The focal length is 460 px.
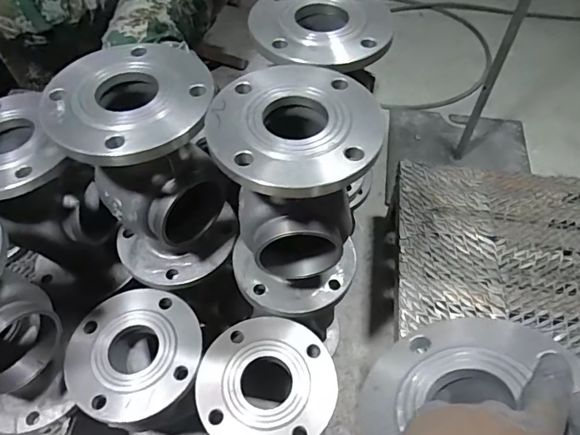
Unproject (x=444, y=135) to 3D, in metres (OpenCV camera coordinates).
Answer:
(0.411, -0.218, 1.224)

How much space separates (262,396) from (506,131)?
3.208 ft

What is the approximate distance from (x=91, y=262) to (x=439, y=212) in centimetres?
60.4

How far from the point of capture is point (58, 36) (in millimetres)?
1022

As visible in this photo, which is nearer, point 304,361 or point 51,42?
point 304,361

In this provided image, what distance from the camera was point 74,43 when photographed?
3.497 ft

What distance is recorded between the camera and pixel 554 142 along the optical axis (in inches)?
49.99

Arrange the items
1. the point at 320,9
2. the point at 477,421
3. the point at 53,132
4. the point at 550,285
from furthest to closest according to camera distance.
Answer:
the point at 550,285 → the point at 320,9 → the point at 53,132 → the point at 477,421

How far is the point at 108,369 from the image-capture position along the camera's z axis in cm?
58.8

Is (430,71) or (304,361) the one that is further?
(430,71)

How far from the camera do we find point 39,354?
557mm

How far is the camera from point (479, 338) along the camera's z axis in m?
0.387

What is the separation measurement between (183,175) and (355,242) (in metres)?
0.566

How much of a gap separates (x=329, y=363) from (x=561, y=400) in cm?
32.5

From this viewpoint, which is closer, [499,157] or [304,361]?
[304,361]

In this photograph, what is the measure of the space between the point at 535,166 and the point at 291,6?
0.929 m

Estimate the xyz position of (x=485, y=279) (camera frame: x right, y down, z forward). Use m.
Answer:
(0.323, 0.102, 0.758)

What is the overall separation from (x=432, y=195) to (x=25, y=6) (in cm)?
88.6

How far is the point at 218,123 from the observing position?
0.451m

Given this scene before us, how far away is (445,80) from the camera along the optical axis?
4.452ft

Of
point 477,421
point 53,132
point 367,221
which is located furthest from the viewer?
point 367,221

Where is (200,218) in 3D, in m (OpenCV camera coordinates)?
(-0.114, 0.001, 0.586)

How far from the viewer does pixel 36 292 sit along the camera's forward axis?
1.823 feet
